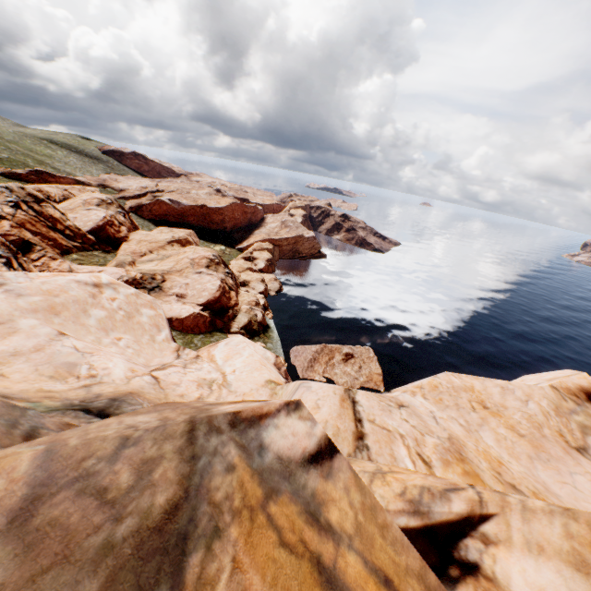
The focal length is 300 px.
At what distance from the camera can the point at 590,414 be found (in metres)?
13.1

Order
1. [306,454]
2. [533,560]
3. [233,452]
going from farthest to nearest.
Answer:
[533,560] → [306,454] → [233,452]

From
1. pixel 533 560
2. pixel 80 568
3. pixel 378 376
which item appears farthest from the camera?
pixel 378 376

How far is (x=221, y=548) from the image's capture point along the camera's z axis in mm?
2934

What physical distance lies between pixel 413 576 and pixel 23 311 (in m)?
13.9

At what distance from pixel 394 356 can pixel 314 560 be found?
49470 mm

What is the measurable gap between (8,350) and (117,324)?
4.61 m

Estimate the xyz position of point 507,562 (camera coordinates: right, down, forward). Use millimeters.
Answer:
(3592, 4531, 5008)

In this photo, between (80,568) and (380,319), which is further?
(380,319)

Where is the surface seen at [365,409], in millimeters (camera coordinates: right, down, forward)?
(2251, 3681, 9539)

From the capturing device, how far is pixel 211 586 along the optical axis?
8.80 ft

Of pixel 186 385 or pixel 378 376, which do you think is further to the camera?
pixel 378 376

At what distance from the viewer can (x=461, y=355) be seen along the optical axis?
53344 millimetres

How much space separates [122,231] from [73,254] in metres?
11.6

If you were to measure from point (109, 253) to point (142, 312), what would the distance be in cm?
4164

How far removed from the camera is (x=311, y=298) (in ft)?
209

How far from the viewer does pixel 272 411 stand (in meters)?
4.69

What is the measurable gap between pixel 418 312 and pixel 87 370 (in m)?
67.0

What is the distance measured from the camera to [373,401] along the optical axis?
10375 millimetres

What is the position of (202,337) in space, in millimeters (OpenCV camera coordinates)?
(-12327, 5581, 39250)

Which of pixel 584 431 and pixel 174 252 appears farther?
pixel 174 252

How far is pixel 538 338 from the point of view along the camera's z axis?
6575 centimetres

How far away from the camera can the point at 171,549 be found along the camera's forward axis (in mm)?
2801
